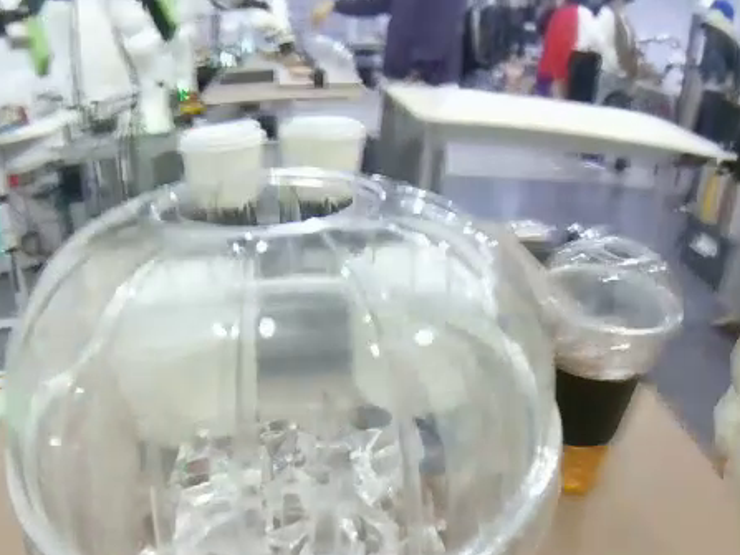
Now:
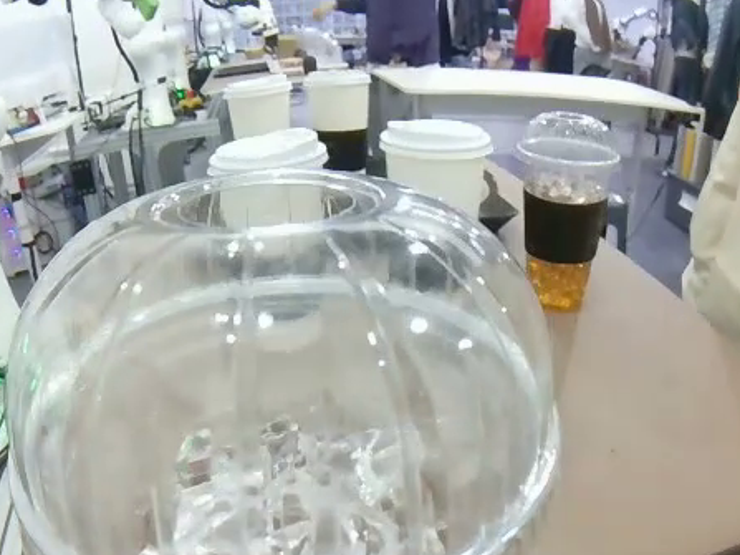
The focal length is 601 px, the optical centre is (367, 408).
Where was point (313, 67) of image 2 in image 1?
[322, 81]
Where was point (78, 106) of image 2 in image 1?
[76, 105]
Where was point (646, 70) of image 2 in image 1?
[670, 99]
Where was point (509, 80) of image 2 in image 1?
[528, 110]
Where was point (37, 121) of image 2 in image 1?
[26, 122]
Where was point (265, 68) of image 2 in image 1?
[272, 78]
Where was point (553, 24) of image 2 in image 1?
[580, 45]
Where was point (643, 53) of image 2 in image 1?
[668, 80]
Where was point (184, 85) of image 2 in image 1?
[190, 87]
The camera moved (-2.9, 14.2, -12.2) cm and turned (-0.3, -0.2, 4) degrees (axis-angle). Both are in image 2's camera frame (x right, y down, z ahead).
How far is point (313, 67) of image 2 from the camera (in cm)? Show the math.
In image 1: (322, 81)
Lens distortion: too large to triangulate
Depth ~ 206.6 cm
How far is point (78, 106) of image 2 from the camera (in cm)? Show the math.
In image 1: (76, 105)
Lens distortion: too large to triangulate
Depth ~ 219.1 cm
